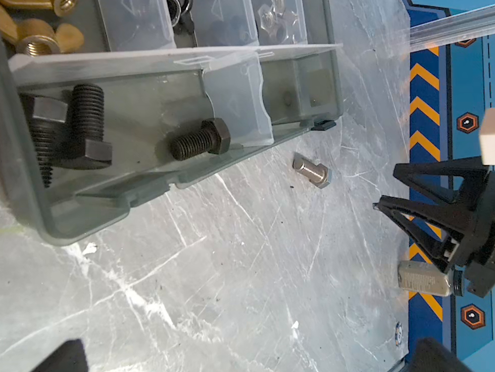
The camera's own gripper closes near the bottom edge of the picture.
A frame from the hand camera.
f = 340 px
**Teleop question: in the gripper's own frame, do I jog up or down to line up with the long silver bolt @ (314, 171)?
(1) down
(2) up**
1

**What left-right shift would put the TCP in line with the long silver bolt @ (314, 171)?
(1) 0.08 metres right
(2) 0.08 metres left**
1

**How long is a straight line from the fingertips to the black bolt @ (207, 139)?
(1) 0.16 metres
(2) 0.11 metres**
1

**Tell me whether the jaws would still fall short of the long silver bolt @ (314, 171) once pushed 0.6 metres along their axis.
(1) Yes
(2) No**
2

